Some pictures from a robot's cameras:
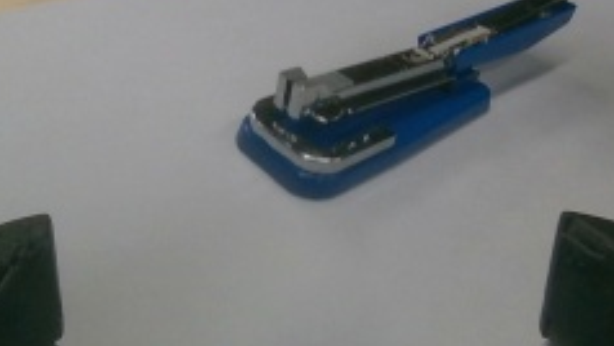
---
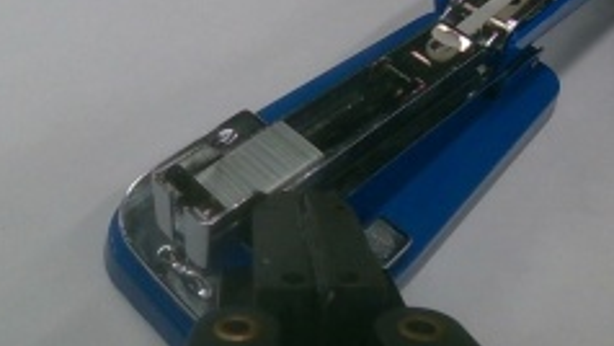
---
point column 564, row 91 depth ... 0.19 m.
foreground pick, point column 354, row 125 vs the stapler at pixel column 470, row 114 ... Point column 354, row 125.
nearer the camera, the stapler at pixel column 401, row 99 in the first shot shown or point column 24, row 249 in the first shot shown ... Point column 24, row 249 in the first shot shown.
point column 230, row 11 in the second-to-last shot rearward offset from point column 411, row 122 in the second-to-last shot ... 0.09 m.
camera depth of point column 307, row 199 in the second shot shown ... 0.10 m.
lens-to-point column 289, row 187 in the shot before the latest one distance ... 0.23 m.
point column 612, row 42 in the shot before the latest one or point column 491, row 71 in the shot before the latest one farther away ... Point column 612, row 42 in the shot before the latest one.
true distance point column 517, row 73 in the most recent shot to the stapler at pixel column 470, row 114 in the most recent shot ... 0.02 m.
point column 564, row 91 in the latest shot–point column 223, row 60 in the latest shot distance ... 0.11 m.
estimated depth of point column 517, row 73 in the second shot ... 0.16 m.
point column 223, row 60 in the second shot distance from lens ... 0.18 m.
